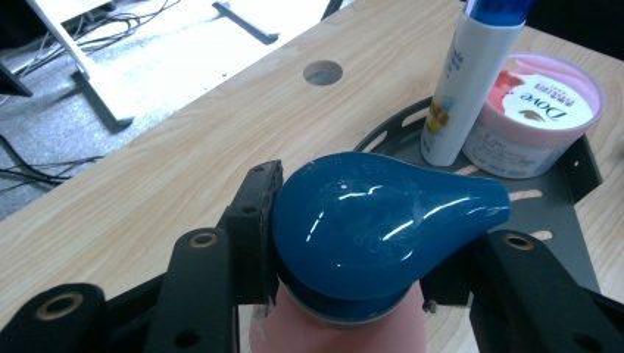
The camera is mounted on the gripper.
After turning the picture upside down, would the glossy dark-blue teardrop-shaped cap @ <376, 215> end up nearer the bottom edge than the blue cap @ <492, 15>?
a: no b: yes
a
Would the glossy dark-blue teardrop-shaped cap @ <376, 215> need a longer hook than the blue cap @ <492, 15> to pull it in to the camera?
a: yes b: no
b
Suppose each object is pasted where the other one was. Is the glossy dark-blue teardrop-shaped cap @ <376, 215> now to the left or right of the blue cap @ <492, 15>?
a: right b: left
a
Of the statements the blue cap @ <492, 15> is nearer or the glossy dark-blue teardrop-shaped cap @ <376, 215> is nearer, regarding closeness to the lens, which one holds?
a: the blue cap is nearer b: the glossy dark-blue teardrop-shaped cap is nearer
b
